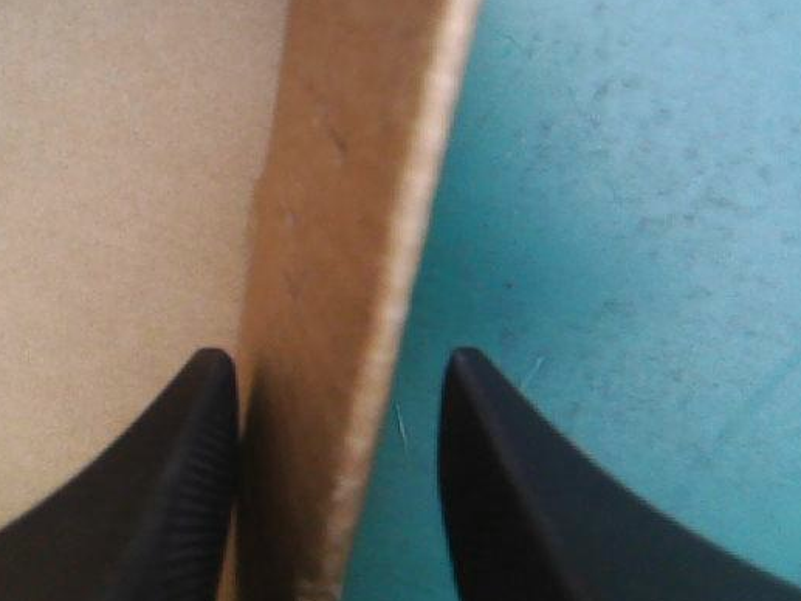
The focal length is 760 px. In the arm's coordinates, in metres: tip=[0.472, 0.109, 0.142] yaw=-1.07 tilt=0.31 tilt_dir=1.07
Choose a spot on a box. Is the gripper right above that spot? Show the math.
Box: pixel (144, 106)
Spot straight below the gripper: (374, 317)
Offset right in the picture: about -0.055 m
Offset up in the picture: about 0.047 m
Picture right, in the arm's axes = (cos(yaw), sin(yaw)) = (cos(-1.07), sin(-1.07)) = (0.480, -0.877)
Picture up, in the arm's axes = (-sin(yaw), cos(yaw)) = (0.877, 0.480)
Move = offset right * picture right + offset up * picture up = -0.055 * (0.480, -0.877) + 0.047 * (0.877, 0.480) = (0.015, 0.071) m
Goal = tip + move = (0.472, 0.109) + (0.015, 0.071) = (0.487, 0.180) m
Length of the move = sqrt(0.015^2 + 0.071^2) = 0.073 m
Lined up (within 0.02 m)? 0.073 >= 0.02, so no
